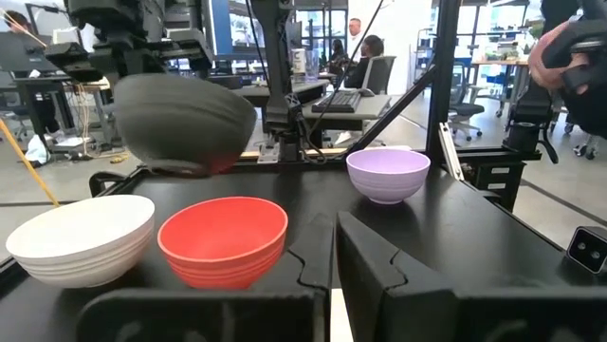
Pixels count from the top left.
**Straight-line distance, gripper fingertips to the pale lavender bowl at (x=380, y=181)? (in millimeters) Leave out the unit.**
424

**my fingertips and the white bowl at (x=91, y=226), less than 1000 mm apart?**
yep

